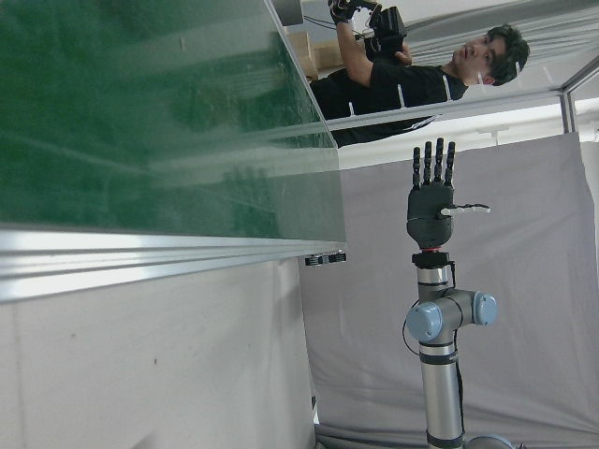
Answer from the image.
From this vantage point, how far off is the person located at (x=412, y=71)? Report lengths in mm.
1592
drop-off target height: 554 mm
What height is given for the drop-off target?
The drop-off target height is given as 554 mm.
Estimate how far from the lens the spot at pixel (x=387, y=228) is. Report lengths in mm.
1461
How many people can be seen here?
Just one person.
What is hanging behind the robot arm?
A plain light grey curtain or sheet hangs behind it.
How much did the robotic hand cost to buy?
The photo can't tell me what the robotic hand cost.
